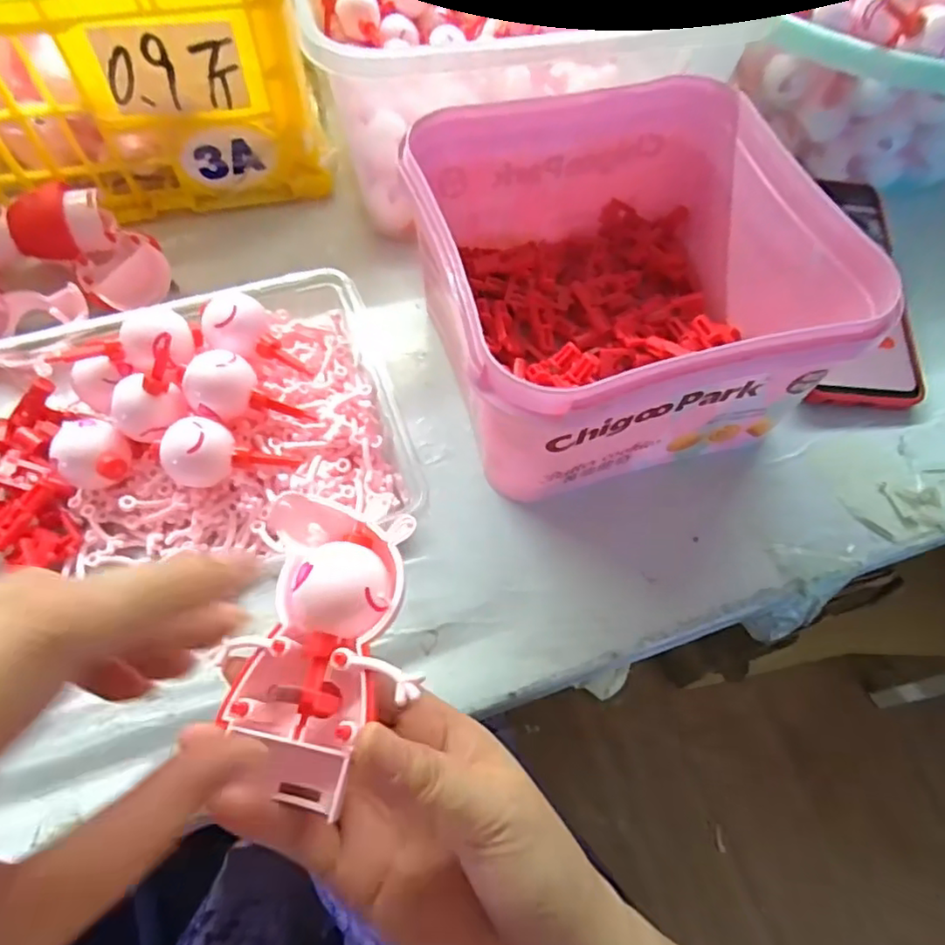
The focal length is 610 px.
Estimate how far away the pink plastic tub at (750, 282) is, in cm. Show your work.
Edges: (456, 378), (893, 262)
Actual size ~ 24.9 cm
Size in the image = sqrt((893 - 456)**2 + (378 - 262)**2) = 452 px
Depth = focal length * actual size / size in the image = 610 * 24.9 / 452 = 33.6 cm
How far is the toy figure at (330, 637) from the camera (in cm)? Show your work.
Edges: (404, 514), (315, 814)
Actual size ~ 11.0 cm
Size in the image = sqrt((404 - 315)**2 + (814 - 514)**2) = 313 px
Depth = focal length * actual size / size in the image = 610 * 11.0 / 313 = 21.4 cm
